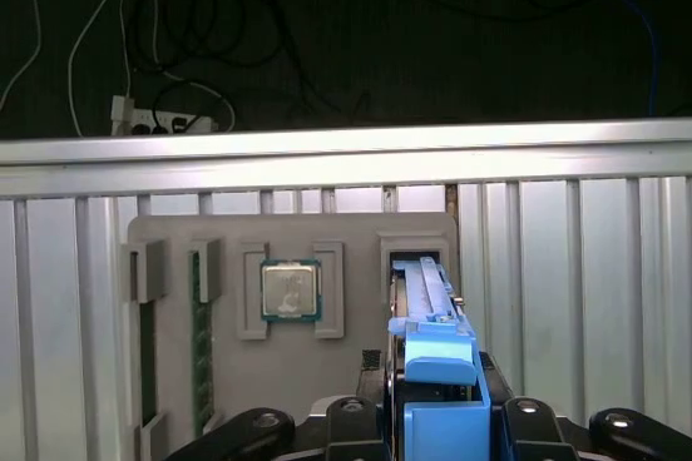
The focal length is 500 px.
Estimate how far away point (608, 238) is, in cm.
32.5
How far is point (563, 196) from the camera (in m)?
0.324
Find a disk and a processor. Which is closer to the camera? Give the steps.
Disk: at (423, 295), depth ≈ 19.2 cm
Processor: at (290, 290), depth ≈ 30.0 cm
Depths: 19.2 < 30.0
Closer: disk
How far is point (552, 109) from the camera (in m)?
1.152
